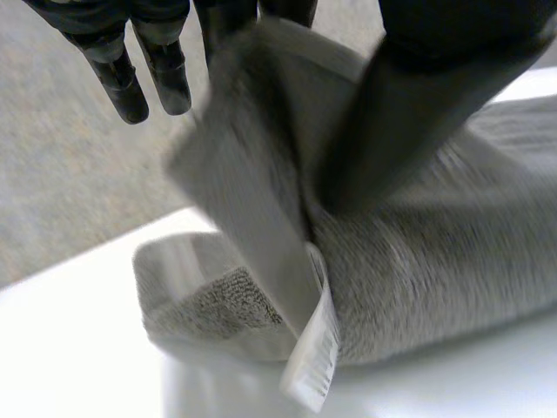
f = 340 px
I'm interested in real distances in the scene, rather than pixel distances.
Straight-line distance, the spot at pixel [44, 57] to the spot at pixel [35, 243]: 0.301 m.
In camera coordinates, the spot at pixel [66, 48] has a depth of 0.533 m.
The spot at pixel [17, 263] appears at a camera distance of 0.571 m.
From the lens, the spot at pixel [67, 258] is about 0.595 m away.
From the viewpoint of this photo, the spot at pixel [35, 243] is 0.575 m away.
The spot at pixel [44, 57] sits 0.525 m from the camera.
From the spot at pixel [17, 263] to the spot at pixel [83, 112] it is 0.277 m.
